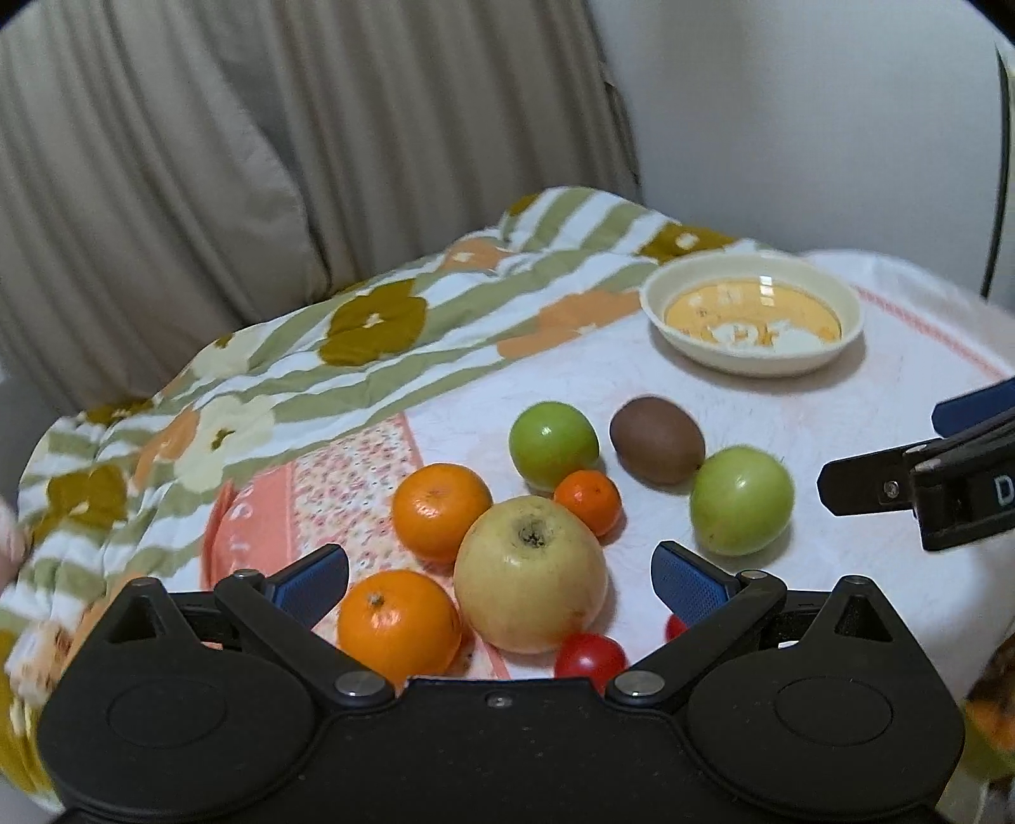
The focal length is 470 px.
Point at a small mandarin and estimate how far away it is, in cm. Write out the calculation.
Pixel: (587, 501)
Edge pixels: (566, 476), (619, 522)
Span in pixels = √((619 − 566)² + (522 − 476)²) = 70 px
Real span ≈ 3.7 cm
Distance = focal length × real span ÷ span in pixels = 470 × 3.7 ÷ 70 = 24.8 cm
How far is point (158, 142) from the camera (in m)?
0.801
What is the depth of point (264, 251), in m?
1.032
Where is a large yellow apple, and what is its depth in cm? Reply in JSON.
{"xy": [530, 584], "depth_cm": 18.6}
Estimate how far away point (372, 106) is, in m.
1.027
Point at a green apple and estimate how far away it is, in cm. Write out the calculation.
Pixel: (552, 442)
Edge pixels: (514, 464), (590, 423)
Span in pixels = √((590 − 514)² + (464 − 423)²) = 86 px
Real span ≈ 5.0 cm
Distance = focal length × real span ÷ span in pixels = 470 × 5.0 ÷ 86 = 27.3 cm
